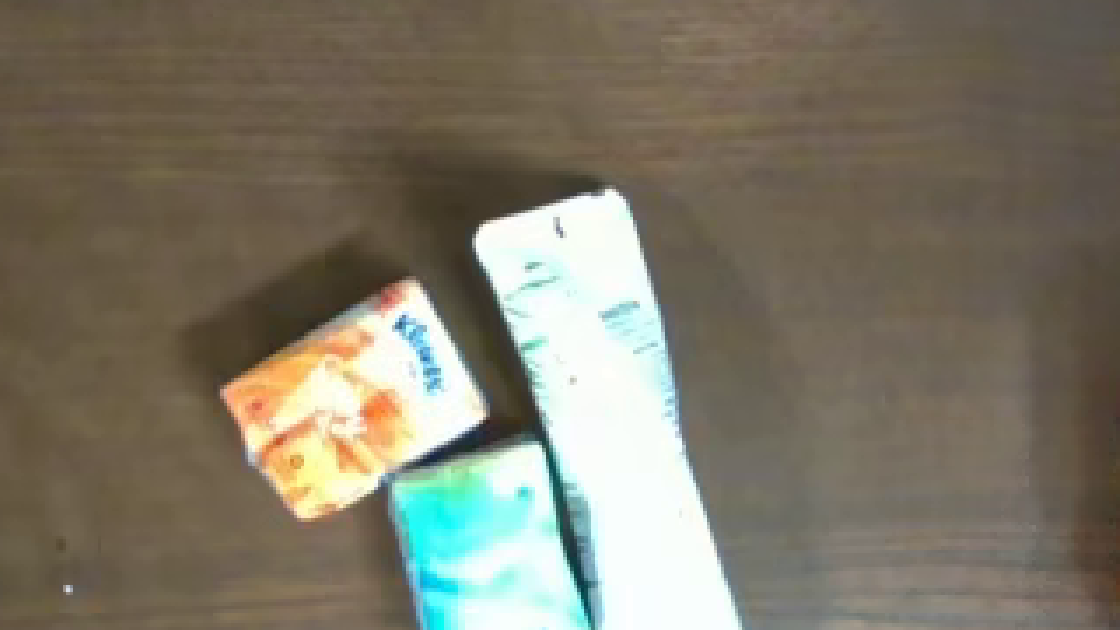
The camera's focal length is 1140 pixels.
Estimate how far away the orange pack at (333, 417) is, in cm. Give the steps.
Physical size ≈ 7.6 cm
Edge pixels: (254, 465), (452, 346)
Apparent size = sqrt((452 - 254)^2 + (465 - 346)^2) = 231 px
Depth = focal length * physical size / apparent size = 1140 * 7.6 / 231 = 37.5 cm
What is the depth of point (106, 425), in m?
0.394
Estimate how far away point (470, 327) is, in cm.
39.8
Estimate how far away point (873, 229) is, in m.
0.402
